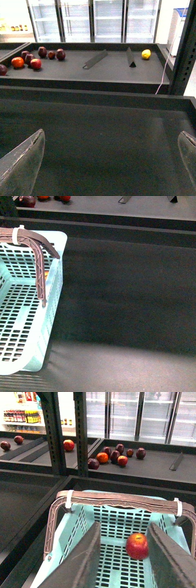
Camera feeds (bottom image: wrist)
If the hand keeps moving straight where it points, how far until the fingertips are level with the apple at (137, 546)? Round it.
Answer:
11 inches.
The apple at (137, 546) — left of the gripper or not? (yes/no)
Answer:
No.
